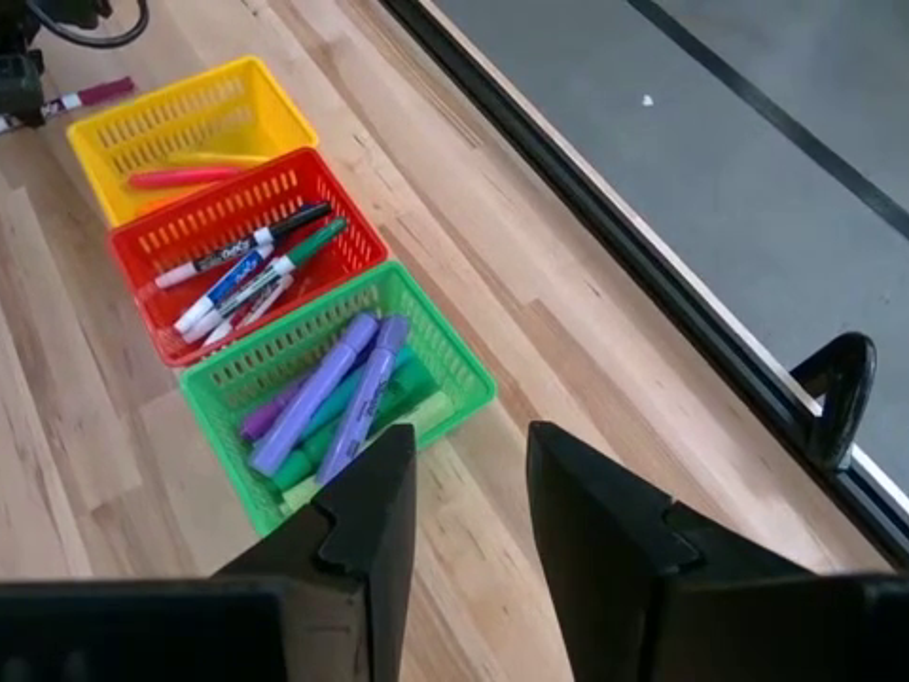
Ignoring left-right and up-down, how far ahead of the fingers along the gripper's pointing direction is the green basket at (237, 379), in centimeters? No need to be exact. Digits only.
25
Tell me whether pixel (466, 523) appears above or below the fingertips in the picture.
below
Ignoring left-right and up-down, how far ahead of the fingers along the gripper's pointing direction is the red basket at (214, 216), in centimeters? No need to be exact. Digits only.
34
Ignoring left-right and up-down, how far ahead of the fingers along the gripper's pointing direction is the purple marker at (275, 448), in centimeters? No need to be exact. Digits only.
21
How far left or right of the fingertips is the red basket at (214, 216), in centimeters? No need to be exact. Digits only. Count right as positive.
-15
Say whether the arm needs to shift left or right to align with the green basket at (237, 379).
left
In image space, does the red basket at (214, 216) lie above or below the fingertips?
above
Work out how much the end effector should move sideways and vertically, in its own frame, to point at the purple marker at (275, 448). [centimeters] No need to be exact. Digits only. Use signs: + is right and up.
(-9, -13)
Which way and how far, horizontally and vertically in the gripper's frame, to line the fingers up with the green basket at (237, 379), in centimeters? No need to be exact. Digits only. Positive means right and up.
(-12, -10)
